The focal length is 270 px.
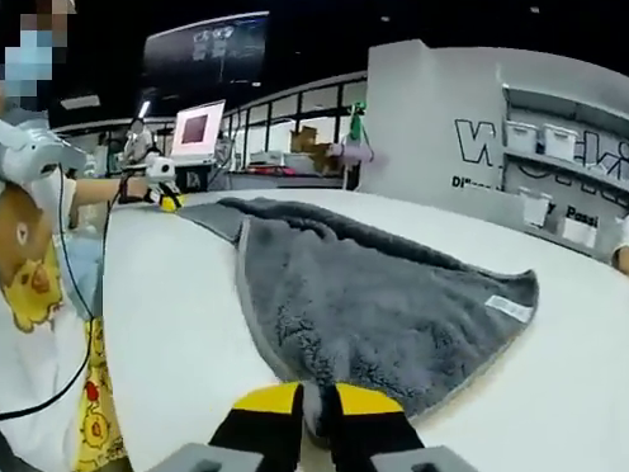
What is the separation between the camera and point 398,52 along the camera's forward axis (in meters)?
2.509

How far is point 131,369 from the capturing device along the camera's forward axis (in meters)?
0.124

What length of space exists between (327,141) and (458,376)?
446.7 cm

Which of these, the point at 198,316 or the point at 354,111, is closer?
the point at 198,316

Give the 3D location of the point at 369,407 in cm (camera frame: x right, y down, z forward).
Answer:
(2.0, 6.1, 7.9)

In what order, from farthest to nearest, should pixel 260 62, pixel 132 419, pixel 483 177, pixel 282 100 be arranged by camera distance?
pixel 282 100, pixel 483 177, pixel 260 62, pixel 132 419

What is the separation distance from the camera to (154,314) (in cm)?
18.9

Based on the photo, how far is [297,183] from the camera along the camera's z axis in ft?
8.821

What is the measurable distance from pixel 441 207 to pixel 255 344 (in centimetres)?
282.6

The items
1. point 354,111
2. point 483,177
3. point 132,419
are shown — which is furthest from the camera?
point 354,111

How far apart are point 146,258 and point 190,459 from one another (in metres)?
0.321

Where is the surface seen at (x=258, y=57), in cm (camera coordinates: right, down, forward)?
(-21.2, -67.9, 82.7)

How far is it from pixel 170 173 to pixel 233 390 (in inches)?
25.89

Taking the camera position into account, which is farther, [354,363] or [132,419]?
[354,363]

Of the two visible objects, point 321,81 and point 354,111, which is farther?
point 321,81

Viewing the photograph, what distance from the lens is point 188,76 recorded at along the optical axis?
0.859 metres

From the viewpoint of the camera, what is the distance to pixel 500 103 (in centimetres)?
195.2

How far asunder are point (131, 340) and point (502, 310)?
1.062 ft

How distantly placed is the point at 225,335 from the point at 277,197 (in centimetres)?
83.0

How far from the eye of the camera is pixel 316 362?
0.139m

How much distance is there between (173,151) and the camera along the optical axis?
1.043 metres

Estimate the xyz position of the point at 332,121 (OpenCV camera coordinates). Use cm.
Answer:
(29.7, -190.4, 410.7)

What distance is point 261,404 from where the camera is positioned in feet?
0.267
